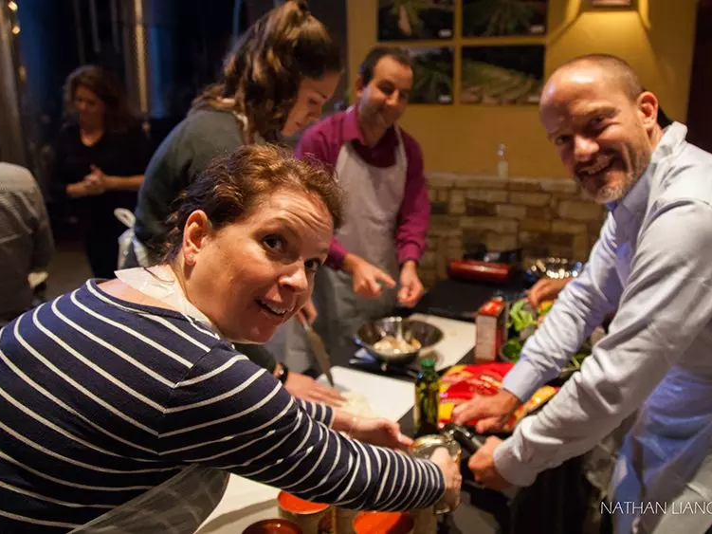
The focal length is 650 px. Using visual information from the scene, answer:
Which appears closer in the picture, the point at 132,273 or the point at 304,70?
the point at 132,273

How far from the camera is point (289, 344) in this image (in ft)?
9.11

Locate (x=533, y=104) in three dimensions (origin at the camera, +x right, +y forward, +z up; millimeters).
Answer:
(1254, 4529, 1146)

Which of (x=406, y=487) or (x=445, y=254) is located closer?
(x=406, y=487)

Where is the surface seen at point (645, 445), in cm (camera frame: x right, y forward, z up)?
(65, 143, -40)

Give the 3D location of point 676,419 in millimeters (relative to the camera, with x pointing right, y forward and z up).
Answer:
(693, 1367, -331)

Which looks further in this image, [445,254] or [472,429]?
[445,254]

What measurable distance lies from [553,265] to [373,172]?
0.98 m

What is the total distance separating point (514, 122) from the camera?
15.1 feet

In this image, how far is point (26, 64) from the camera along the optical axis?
17.4 ft

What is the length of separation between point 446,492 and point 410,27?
4.20 meters

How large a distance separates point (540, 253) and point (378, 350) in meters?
2.94

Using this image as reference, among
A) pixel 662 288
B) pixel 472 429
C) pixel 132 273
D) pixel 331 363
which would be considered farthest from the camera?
pixel 331 363

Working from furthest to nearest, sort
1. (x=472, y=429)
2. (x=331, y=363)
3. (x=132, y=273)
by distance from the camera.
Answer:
(x=331, y=363) > (x=472, y=429) > (x=132, y=273)

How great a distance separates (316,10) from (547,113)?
12.4ft

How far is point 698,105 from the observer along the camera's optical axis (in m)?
4.18

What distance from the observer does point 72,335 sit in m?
0.90

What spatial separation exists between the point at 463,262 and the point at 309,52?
144cm

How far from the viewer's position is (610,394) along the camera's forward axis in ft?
4.19

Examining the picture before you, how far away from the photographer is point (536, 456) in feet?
4.35

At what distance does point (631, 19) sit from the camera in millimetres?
4092

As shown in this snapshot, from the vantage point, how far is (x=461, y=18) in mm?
4601

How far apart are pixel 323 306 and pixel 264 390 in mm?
1964
